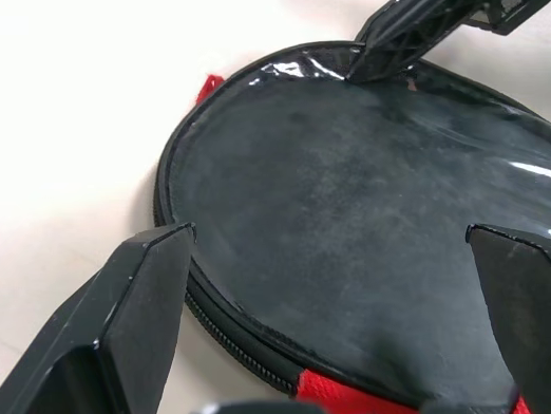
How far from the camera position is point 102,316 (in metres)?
0.06

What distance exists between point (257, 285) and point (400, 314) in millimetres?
48

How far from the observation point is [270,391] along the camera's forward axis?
142 mm

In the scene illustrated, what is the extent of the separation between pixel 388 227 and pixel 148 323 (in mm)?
107

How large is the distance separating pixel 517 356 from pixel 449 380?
0.05m

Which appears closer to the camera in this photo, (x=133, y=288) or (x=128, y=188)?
(x=133, y=288)

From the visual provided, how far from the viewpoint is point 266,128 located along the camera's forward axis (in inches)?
7.35

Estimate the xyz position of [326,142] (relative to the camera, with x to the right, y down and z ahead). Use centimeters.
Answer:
(2.3, -2.9, 18.9)

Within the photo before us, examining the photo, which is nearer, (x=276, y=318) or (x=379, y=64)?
(x=276, y=318)

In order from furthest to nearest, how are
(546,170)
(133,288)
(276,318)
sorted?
(546,170) > (276,318) > (133,288)

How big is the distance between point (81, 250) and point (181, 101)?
0.318 feet

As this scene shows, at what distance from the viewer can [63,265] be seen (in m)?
0.17

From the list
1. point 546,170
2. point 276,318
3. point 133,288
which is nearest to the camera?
point 133,288

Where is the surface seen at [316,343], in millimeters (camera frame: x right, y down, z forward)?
(12, 41, 124)

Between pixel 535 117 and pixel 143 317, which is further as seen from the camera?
pixel 535 117

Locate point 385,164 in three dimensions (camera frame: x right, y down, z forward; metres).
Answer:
(0.048, -0.019, 0.181)

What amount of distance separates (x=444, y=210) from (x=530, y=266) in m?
0.09

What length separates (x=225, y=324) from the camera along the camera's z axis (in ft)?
0.41

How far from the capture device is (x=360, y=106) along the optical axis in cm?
20.8

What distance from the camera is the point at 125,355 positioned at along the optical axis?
0.06m

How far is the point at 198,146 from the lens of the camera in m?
0.17

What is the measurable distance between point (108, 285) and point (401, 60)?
193 millimetres

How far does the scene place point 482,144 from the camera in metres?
0.19
